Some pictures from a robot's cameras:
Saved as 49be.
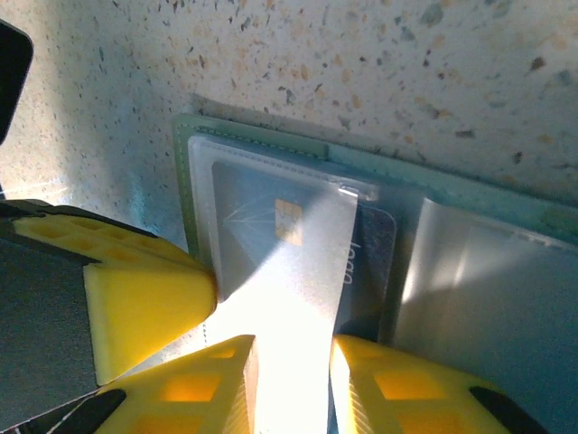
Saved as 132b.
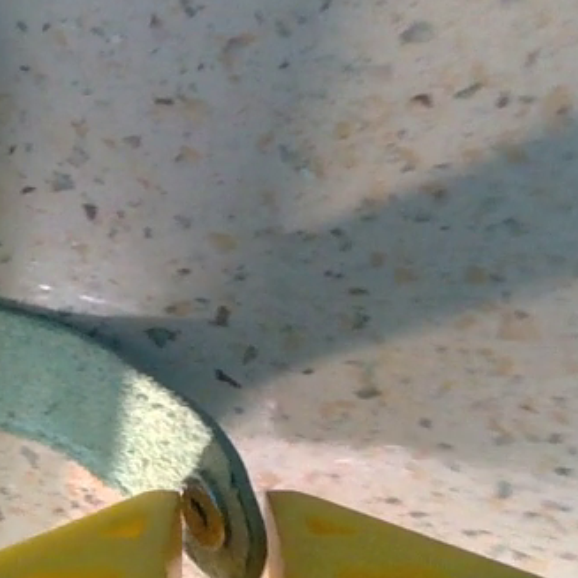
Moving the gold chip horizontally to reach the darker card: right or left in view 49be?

right

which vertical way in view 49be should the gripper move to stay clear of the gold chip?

down

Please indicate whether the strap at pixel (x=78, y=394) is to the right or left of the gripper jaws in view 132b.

left

